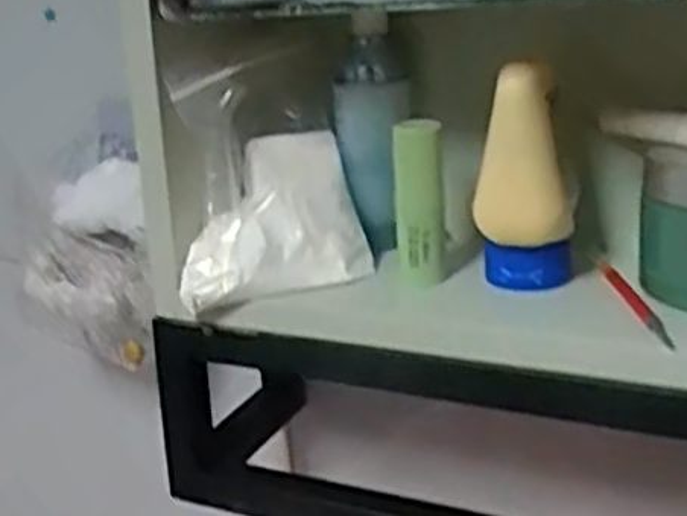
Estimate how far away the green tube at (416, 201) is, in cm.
45.6
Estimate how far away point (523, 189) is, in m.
0.41
